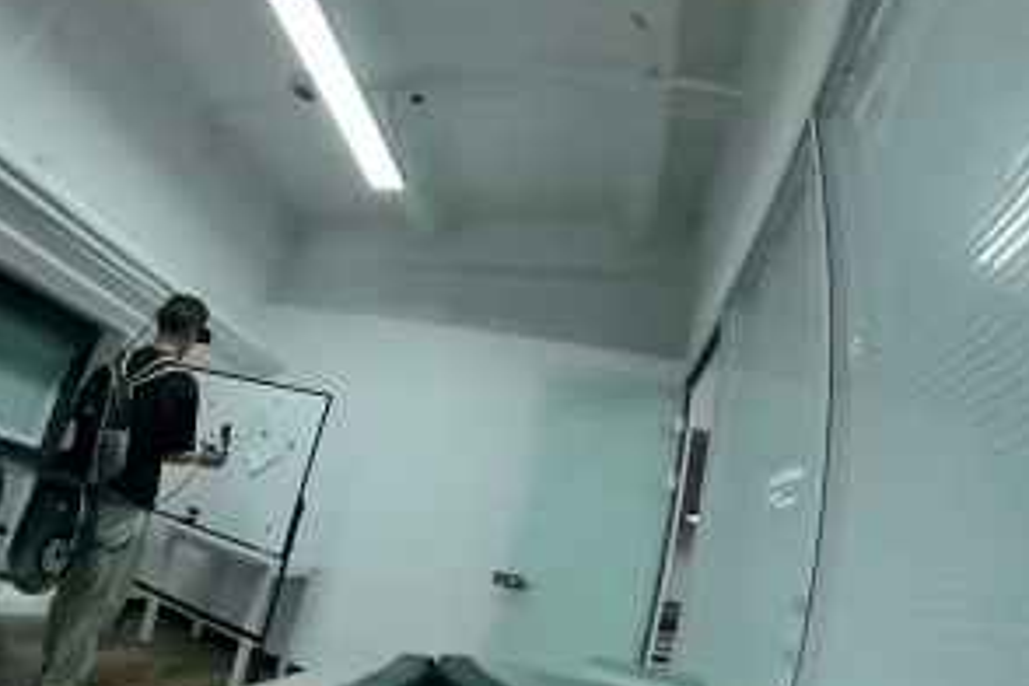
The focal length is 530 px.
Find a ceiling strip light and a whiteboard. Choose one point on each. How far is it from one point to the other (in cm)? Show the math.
Ceiling strip light: at (299, 5), depth ≈ 176.8 cm
Whiteboard: at (243, 502), depth ≈ 282.2 cm
Difference in the image plane ≈ 219.6 cm
Depth difference = 282.2 - 176.8 = 105.4 cm
Total distance = √(difference in the image plane² + depth difference²) = √(219.6² + 105.4²) = 243.6 cm
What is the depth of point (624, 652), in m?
2.715
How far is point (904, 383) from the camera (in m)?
0.671
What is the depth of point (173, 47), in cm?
272.5
